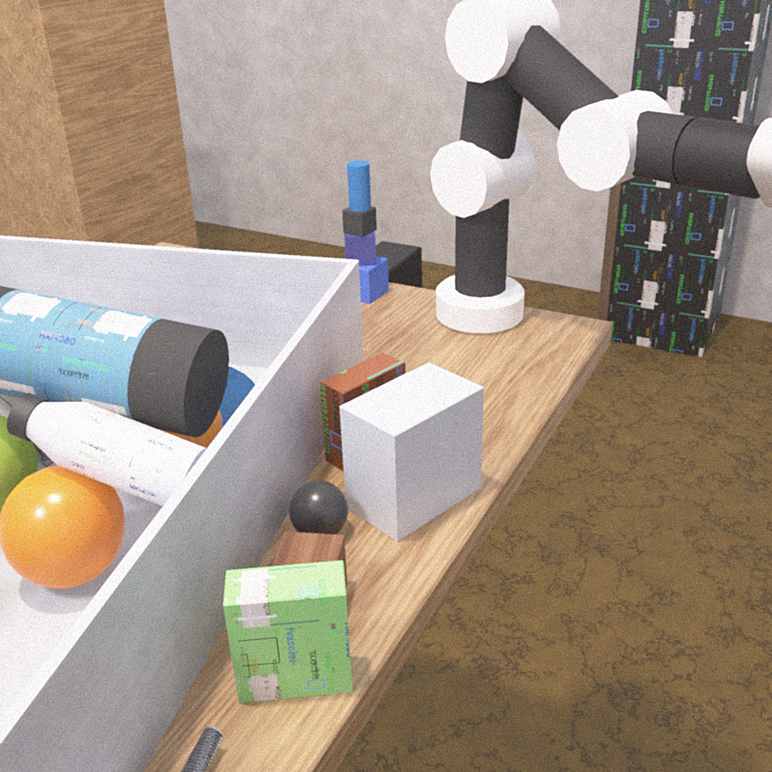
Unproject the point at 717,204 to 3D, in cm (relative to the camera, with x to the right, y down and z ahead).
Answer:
(94.2, -51.4, 251.6)

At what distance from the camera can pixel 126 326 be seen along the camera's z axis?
23.38 inches

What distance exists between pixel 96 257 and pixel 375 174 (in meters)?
2.69

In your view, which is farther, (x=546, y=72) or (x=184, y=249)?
(x=184, y=249)

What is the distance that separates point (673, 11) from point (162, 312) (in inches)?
78.59

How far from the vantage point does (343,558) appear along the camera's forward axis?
0.58 m

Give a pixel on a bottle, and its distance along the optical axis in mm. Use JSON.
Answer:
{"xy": [105, 445], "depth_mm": 561}

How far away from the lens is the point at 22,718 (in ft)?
1.20

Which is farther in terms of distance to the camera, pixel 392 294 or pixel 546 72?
pixel 392 294

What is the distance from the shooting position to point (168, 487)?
555 mm

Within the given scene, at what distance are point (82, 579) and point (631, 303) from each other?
95.49 inches

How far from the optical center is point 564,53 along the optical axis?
77.5 centimetres

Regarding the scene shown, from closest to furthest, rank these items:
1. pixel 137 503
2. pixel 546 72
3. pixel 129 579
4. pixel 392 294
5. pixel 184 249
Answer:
pixel 129 579 < pixel 137 503 < pixel 546 72 < pixel 184 249 < pixel 392 294

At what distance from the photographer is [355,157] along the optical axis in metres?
3.46

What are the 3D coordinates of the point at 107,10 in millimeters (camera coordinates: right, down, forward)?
(-710, -958, 2259)

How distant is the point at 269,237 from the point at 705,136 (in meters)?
3.22

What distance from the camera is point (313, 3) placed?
3.25 m

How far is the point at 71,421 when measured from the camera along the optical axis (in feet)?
1.86
